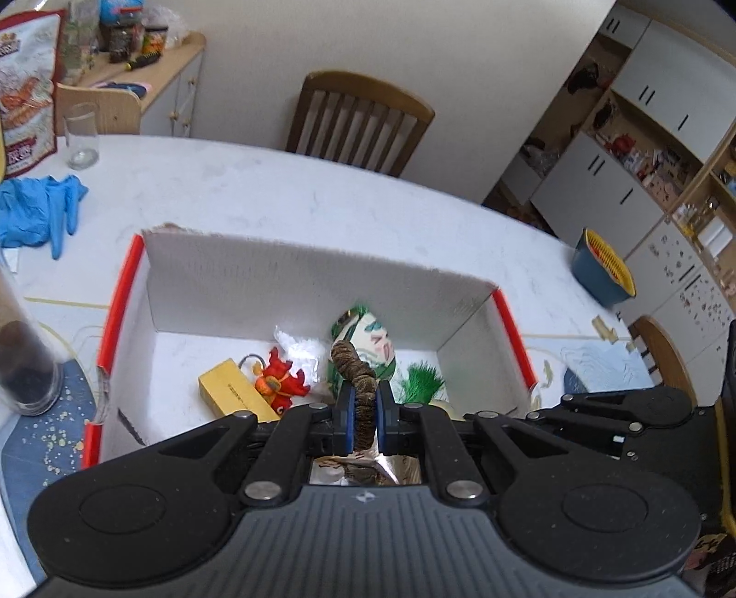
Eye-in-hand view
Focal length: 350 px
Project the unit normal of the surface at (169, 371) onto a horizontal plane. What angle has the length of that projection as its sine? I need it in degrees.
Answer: 1°
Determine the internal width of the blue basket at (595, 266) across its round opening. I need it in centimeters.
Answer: 16.5 centimeters
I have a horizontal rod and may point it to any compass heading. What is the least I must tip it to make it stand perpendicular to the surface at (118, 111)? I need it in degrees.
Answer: 2°
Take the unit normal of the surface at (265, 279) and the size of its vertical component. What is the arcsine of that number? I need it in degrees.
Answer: 5°
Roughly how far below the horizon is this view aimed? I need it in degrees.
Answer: 45°
